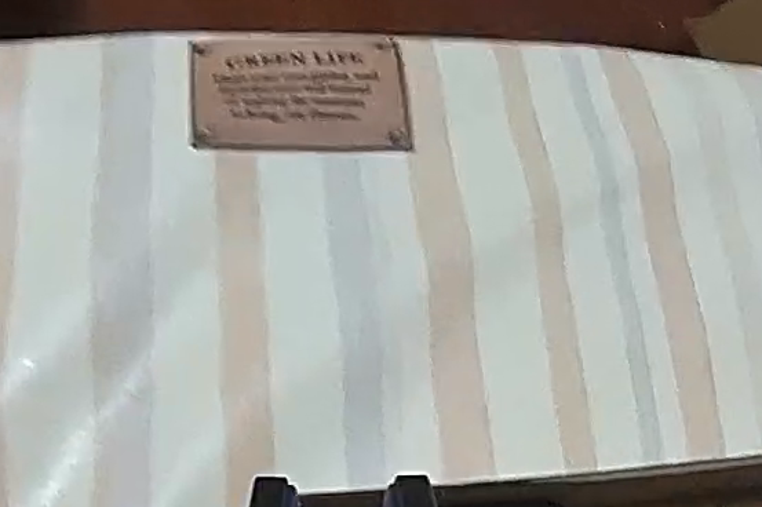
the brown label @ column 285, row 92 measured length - 74 millimeters
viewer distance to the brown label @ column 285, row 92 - 284 millimeters
